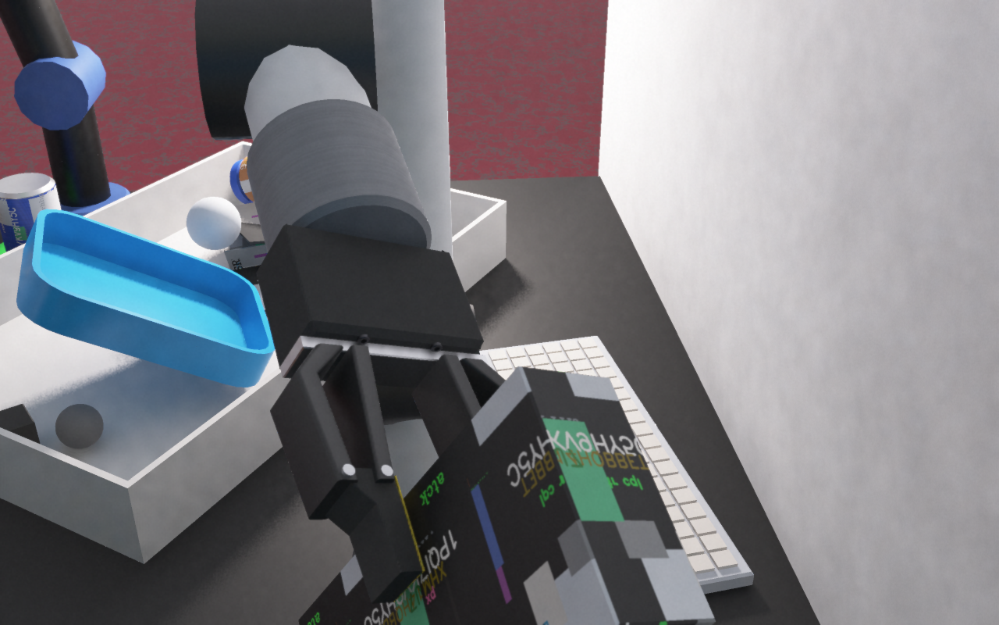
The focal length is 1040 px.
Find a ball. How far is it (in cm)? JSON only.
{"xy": [79, 426], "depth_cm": 90.5}
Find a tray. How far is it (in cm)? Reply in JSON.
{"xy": [144, 291], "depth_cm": 102.8}
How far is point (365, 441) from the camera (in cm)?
37.1
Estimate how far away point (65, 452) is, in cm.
92.2
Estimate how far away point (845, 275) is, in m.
0.690
